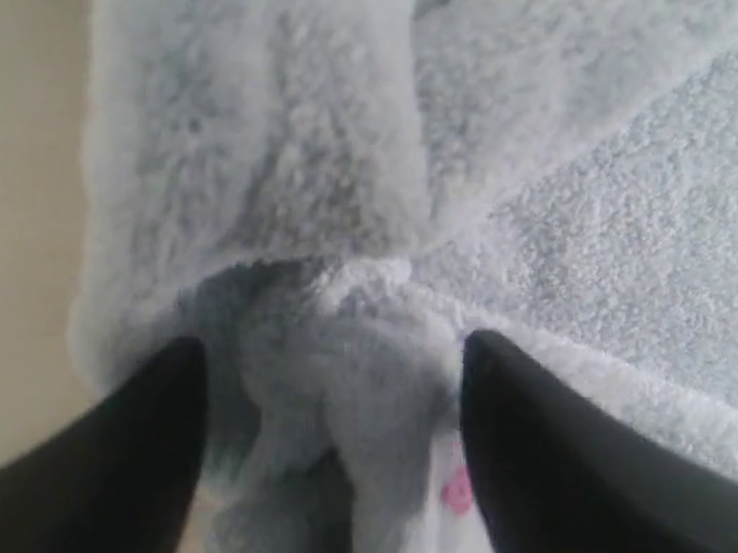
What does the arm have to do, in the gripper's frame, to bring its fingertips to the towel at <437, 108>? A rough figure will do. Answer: The fingertips will meet the towel at <437, 108> after a gripper-frame move of 0.02 metres right, 0.04 metres up and 0.05 metres forward.
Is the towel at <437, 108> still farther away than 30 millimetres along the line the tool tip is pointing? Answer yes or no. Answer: yes
